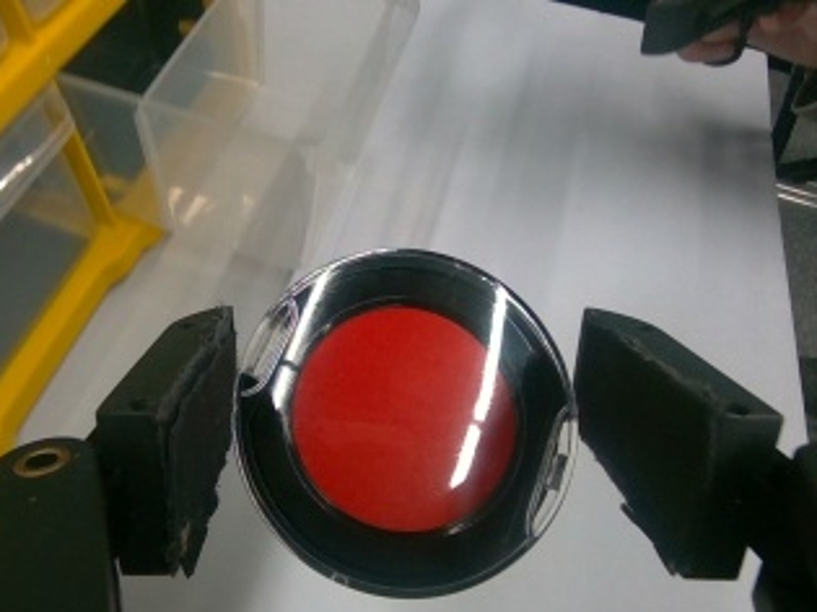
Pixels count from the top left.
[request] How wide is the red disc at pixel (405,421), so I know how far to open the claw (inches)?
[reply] approx. 1.3 inches
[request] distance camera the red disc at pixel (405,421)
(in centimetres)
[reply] approx. 8.4 centimetres
